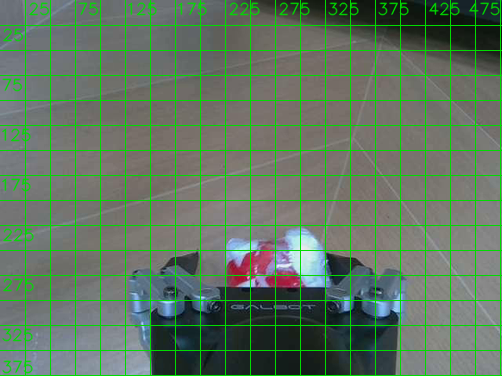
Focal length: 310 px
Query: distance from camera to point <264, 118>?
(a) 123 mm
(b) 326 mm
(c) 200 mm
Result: b
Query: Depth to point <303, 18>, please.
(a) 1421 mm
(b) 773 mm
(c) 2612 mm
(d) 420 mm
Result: d
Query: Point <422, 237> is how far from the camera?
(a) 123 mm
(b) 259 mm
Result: b
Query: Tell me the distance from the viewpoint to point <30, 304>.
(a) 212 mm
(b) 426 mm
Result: a
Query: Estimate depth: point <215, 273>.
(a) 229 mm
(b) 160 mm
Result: a
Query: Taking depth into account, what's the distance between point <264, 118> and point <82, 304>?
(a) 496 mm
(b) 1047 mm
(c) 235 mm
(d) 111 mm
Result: c
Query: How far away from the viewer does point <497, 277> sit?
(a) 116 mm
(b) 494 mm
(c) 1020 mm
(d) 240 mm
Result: d
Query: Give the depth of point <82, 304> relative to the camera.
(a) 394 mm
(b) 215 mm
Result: b
